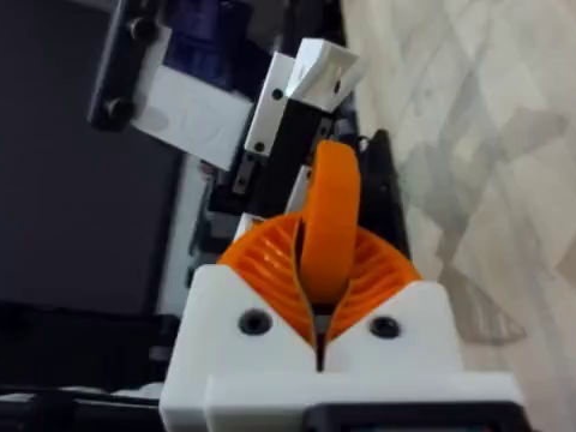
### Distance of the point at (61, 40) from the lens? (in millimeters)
Estimated at 1793 mm.

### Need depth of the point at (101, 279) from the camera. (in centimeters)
The depth is 144.8 cm.

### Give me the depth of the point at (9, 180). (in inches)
Around 58.7 in.

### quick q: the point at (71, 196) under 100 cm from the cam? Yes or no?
no

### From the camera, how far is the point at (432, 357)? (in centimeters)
About 13.1 cm.

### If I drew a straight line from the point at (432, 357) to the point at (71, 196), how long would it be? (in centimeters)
Somewhere around 160.5 cm.

